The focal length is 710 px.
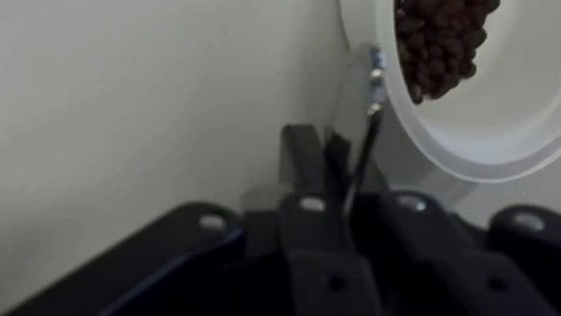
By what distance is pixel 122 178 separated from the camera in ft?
0.820

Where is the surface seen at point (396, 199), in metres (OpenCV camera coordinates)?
(0.020, 0.007, 0.133)

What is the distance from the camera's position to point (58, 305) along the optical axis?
9.8cm

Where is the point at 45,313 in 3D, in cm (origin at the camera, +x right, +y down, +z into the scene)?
(-3.2, 2.1, 9.6)

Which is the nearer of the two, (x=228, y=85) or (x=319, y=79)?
(x=228, y=85)

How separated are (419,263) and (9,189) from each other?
0.157 meters

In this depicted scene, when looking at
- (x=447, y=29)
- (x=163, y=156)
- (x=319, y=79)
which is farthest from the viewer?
(x=447, y=29)

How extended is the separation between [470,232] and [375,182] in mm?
21

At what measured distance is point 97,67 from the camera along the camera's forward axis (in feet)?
0.763

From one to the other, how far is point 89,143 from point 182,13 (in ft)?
0.185

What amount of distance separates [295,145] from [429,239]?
1.80 inches

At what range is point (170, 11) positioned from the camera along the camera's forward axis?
0.244 m

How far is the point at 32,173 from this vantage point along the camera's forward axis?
0.751 feet

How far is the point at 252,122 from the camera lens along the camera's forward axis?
279mm

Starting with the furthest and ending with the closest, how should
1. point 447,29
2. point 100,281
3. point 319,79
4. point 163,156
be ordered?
point 447,29
point 319,79
point 163,156
point 100,281

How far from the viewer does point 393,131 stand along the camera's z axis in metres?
0.327

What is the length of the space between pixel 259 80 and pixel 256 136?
0.023m

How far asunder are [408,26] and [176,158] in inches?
4.52

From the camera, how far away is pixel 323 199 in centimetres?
13.2

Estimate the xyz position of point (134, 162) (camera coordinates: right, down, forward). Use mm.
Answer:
(-52, 2, 251)

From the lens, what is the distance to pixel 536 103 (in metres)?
0.320

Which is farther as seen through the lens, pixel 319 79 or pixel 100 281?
pixel 319 79

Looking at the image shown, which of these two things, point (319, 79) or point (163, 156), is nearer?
point (163, 156)
